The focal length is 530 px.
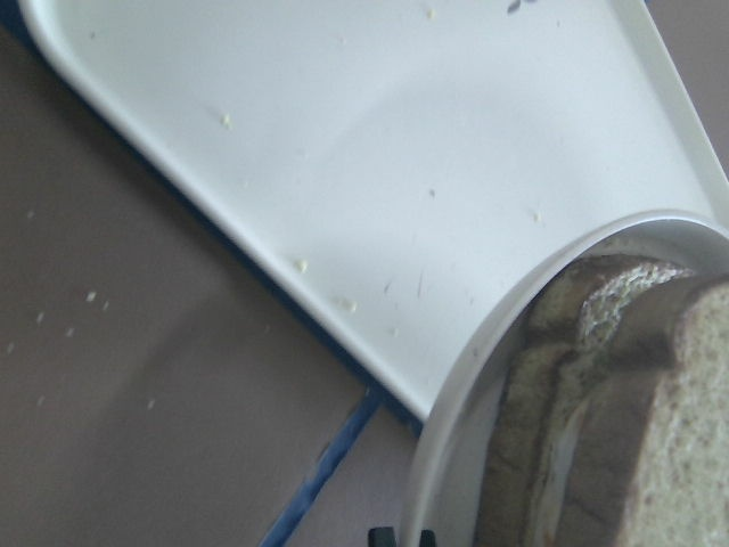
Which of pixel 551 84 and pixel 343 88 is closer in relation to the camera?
pixel 343 88

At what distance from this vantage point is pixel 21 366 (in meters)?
0.170

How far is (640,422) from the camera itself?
0.134 meters

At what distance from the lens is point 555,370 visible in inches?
6.14

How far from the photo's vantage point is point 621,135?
0.325 metres

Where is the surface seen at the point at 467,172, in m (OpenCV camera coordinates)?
(0.051, -0.051, 0.261)

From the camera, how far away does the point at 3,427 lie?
0.552ft

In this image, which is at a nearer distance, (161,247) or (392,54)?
(161,247)

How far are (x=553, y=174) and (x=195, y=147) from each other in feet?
0.634

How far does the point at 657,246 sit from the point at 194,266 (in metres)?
0.172

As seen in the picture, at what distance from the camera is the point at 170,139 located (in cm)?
18.9

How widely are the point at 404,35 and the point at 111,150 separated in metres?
0.137

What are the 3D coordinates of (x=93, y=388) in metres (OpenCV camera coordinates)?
(-0.093, 0.038, 0.182)

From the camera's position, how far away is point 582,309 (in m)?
0.154

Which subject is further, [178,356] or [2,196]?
[178,356]

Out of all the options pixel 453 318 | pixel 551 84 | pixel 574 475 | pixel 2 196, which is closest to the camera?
pixel 574 475

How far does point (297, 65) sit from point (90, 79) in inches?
3.01

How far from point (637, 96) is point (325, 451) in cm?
28.7

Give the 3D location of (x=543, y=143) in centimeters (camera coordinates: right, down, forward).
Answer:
(9.7, -7.3, 28.9)

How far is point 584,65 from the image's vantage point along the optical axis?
1.007ft

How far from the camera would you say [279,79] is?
20.9 cm

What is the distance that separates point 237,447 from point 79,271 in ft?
0.289

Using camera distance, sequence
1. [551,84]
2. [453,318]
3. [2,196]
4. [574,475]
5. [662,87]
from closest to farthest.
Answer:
[574,475] → [2,196] → [453,318] → [551,84] → [662,87]
